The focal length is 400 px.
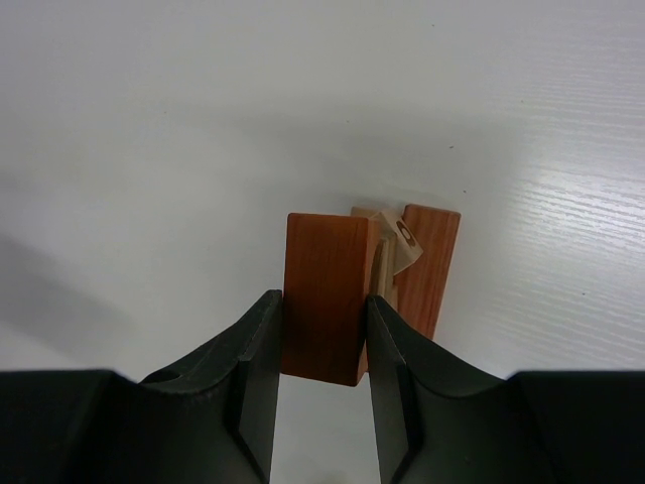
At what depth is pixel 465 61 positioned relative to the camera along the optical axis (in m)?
0.208

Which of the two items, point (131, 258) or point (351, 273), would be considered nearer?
point (351, 273)

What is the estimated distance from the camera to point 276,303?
0.130 metres

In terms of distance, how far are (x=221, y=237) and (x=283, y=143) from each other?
80mm

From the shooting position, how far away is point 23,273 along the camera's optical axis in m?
0.367

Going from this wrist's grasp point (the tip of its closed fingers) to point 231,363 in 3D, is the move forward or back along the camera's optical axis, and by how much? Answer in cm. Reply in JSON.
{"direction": "back", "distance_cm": 6.7}

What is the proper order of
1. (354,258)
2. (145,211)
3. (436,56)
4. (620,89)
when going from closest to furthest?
(354,258)
(620,89)
(436,56)
(145,211)

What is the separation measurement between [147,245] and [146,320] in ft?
0.201

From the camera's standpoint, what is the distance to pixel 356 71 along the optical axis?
0.229 metres

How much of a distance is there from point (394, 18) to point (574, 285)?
0.568 ft

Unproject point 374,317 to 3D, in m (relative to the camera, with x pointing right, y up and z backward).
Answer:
(0.013, -0.021, -0.120)

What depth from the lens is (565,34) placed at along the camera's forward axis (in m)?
0.190

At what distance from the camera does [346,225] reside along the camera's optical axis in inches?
5.40

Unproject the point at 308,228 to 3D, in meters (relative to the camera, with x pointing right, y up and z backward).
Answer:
(-0.007, 0.006, -0.140)

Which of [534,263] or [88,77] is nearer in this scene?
[534,263]

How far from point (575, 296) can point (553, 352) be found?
32 mm

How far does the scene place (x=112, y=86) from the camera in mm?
298

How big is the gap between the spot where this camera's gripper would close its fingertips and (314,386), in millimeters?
140

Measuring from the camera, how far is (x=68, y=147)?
0.324 metres

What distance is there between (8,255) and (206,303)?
230 mm

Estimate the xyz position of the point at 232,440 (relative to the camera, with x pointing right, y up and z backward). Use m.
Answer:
(-0.017, -0.034, -0.070)

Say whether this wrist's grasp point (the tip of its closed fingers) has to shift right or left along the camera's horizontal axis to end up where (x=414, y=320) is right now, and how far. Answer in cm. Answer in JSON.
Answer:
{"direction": "right", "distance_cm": 5.1}

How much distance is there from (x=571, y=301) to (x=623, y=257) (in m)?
0.032

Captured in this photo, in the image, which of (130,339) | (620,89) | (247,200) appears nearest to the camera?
(620,89)

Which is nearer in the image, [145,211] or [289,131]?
[289,131]

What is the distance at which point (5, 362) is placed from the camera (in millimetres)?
396

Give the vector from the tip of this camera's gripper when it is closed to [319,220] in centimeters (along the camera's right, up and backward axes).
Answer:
(-0.1, 3.1, 1.0)
